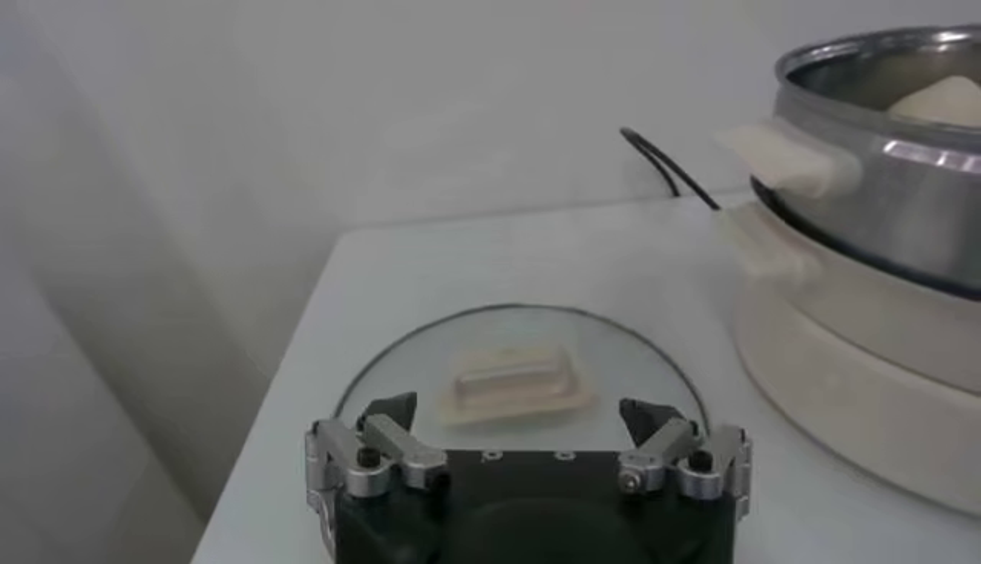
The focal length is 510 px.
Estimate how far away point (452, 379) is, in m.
0.351
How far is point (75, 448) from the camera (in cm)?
55.0
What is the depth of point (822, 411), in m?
0.324
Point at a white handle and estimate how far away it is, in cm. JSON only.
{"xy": [799, 164], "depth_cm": 26.6}
